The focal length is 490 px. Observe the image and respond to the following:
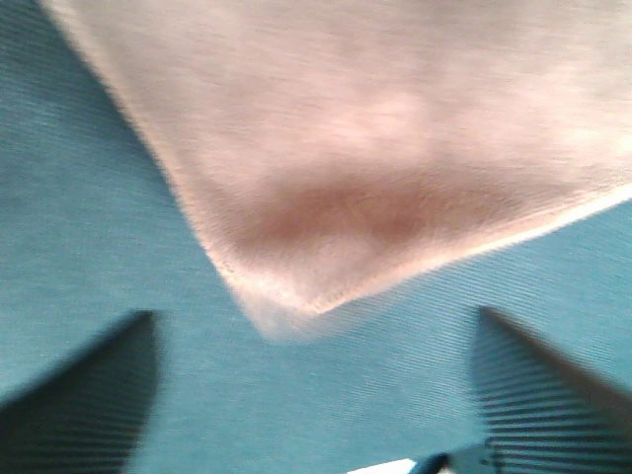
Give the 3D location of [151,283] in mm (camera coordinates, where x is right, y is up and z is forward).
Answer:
(-58, -25, 175)

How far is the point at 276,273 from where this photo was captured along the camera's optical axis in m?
0.169

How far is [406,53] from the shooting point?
0.133 metres

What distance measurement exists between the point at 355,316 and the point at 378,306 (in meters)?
0.010

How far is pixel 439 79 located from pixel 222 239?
8.2 cm

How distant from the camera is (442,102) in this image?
0.141m

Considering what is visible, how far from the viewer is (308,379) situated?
0.211 m

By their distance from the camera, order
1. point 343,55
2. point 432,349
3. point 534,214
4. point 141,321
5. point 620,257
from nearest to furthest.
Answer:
point 141,321 → point 343,55 → point 534,214 → point 620,257 → point 432,349

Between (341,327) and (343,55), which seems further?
(341,327)

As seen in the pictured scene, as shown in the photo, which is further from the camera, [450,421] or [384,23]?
[450,421]

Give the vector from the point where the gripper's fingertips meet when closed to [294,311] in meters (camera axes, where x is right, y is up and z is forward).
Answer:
(-0.007, -0.005, 0.067)

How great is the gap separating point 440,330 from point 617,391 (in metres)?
0.118

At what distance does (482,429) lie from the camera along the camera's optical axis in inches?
9.47

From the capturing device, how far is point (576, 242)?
17.5cm

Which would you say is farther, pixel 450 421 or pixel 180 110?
pixel 450 421

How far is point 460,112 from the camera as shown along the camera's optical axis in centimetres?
14.3

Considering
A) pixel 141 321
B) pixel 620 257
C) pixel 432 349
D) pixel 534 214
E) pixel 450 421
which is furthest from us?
pixel 450 421

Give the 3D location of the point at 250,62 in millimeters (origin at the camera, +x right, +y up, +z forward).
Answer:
(-17, 41, 132)

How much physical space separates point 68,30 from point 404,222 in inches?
4.35

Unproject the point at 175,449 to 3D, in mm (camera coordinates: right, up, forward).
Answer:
(-66, -111, 234)

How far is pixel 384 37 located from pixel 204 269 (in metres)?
0.098

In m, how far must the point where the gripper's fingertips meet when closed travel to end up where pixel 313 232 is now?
0.048

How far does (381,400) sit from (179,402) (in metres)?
0.090

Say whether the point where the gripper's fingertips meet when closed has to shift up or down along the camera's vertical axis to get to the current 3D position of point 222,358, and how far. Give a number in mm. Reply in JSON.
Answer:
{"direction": "down", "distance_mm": 27}

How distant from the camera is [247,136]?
14.4 centimetres

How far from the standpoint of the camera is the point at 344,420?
0.752 feet

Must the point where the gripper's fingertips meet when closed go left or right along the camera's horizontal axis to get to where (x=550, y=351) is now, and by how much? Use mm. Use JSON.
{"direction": "right", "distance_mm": 46}
